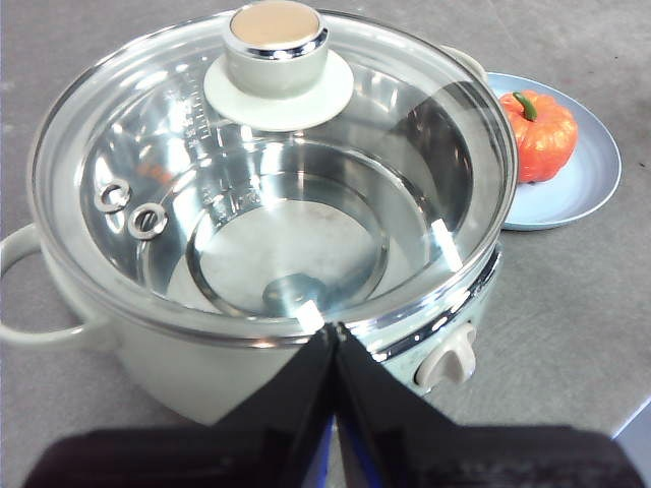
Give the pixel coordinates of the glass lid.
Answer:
(407,132)

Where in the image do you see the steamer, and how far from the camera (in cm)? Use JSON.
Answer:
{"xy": [154, 357], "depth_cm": 20.1}

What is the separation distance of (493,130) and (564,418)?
0.19 m

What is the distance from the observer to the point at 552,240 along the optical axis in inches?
14.96

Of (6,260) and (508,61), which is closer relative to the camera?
(6,260)

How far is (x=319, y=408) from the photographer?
98mm

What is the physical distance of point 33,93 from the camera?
1.581 ft

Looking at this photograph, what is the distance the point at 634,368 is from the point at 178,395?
295 mm

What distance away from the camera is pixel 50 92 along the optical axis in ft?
1.59

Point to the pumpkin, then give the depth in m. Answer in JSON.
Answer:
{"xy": [539, 132], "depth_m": 0.370}

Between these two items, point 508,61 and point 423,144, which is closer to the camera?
point 423,144

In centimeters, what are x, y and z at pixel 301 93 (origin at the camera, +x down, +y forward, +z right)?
(-6.7, 20.3, -1.4)

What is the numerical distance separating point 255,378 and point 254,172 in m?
0.19

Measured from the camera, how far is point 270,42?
0.622 ft

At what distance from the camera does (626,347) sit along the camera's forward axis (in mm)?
325

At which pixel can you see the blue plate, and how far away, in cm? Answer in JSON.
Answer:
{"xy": [590, 182], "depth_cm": 40.8}

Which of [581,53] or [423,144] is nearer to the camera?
[423,144]

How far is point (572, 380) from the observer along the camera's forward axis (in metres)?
0.31

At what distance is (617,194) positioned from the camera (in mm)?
411

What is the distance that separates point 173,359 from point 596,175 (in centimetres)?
38.5

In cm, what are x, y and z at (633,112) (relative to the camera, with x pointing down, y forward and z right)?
(-13.8, 48.5, 31.4)
